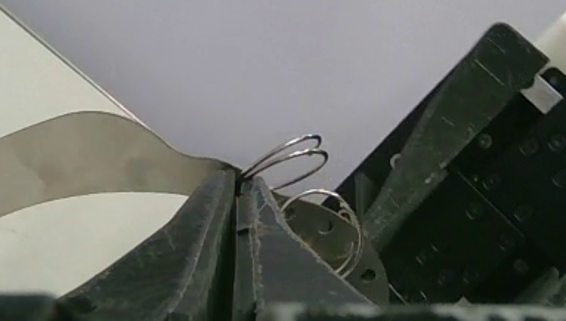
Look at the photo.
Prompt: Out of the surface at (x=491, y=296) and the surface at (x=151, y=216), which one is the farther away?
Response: surface at (x=151, y=216)

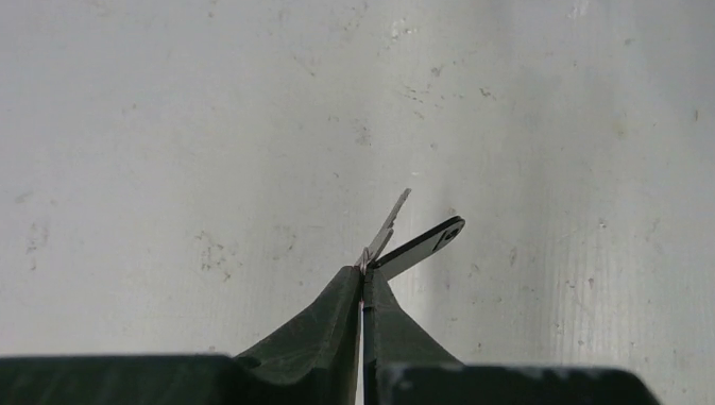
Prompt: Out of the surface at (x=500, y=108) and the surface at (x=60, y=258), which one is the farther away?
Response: surface at (x=60, y=258)

